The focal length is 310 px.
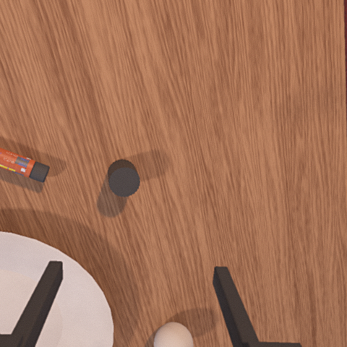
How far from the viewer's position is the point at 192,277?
32.5 cm

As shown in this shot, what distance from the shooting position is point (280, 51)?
0.276 m

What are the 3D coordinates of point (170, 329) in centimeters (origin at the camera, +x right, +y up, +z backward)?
(-0.3, -15.6, -31.1)

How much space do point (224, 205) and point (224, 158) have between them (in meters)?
0.047

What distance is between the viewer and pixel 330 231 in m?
0.349

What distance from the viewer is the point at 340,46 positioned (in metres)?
0.288

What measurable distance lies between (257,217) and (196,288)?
97 millimetres

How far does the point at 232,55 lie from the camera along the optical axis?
10.49 inches

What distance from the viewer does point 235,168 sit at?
11.76 inches

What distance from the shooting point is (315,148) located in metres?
0.313

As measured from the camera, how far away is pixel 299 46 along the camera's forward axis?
278mm

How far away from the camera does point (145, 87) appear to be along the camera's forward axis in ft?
0.841

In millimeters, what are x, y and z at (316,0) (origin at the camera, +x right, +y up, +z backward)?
(117, 143, -270)

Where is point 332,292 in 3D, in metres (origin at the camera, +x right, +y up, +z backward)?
(0.181, -0.137, -0.377)
